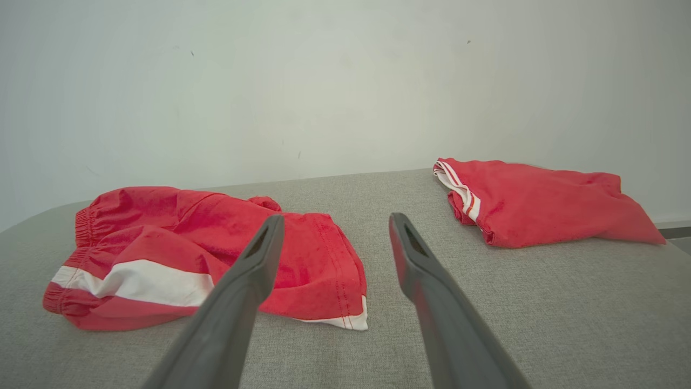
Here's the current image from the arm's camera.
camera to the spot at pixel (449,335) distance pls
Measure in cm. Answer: 6.3 cm
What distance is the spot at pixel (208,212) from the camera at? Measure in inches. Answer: 10.7 in
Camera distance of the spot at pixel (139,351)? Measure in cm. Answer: 21.1 cm
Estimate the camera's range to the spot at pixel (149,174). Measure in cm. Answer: 67.7 cm
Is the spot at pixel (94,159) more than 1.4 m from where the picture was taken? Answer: Nope
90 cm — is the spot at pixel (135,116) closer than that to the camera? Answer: Yep
